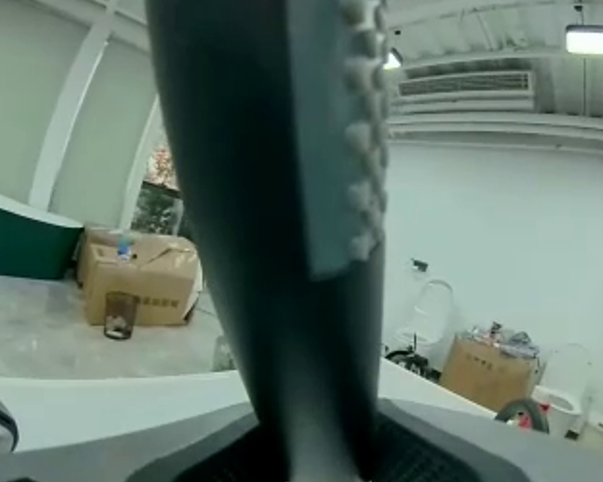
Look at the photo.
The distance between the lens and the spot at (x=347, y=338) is 7.2cm.
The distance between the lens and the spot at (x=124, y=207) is 367.9cm.
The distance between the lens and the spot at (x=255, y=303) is 7.1cm.
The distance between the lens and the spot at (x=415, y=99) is 308.4cm.
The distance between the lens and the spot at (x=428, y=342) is 262.4cm.
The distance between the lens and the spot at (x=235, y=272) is 7.0cm.
